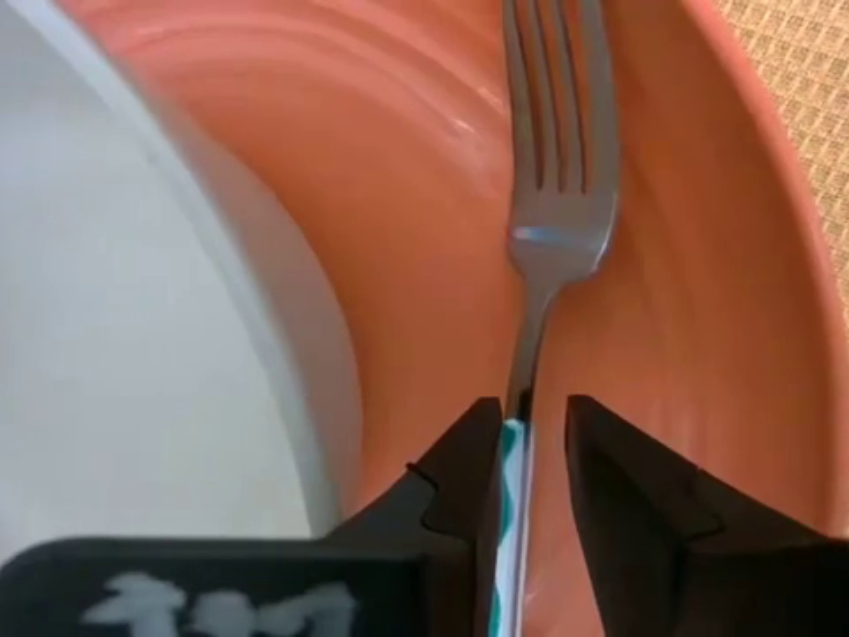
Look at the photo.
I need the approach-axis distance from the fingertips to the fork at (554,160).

1.5 cm

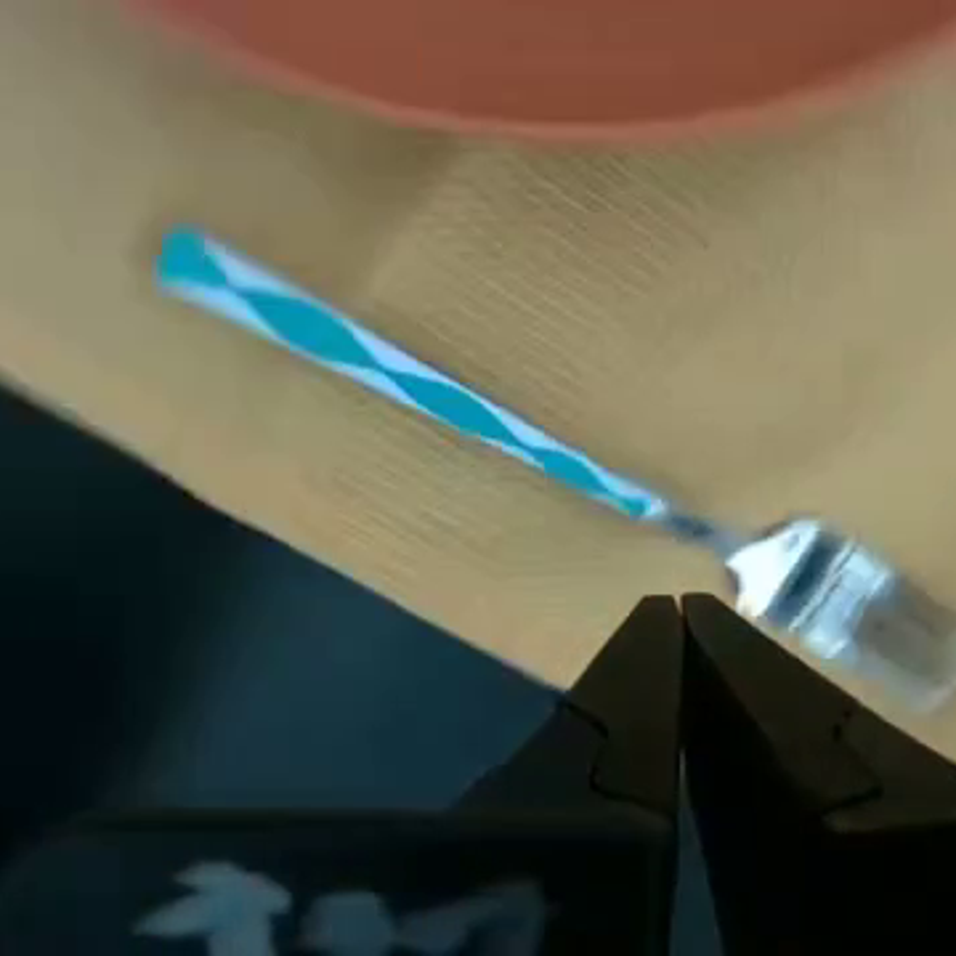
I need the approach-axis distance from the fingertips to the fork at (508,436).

6.4 cm

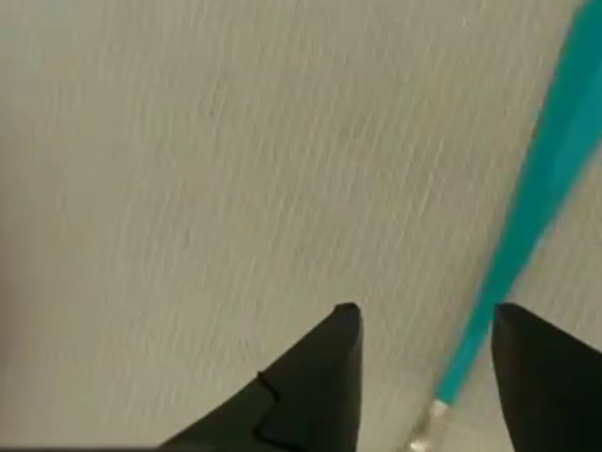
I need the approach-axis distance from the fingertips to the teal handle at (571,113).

4.6 cm

